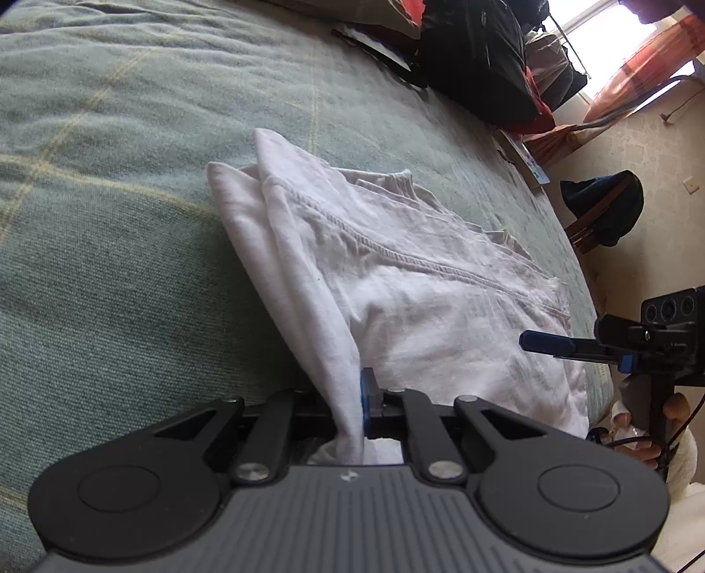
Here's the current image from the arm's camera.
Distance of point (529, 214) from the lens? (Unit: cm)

About 55.6 centimeters from the camera.

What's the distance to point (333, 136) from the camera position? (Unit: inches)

Depth: 10.2 inches.

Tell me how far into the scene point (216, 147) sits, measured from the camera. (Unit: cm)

That's 17.6 centimeters.

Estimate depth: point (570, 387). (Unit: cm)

Point (570, 387) sits about 35.3 centimeters away.

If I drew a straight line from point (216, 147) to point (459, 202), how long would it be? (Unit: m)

It's about 0.268 meters.

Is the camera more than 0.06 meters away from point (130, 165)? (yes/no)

Yes

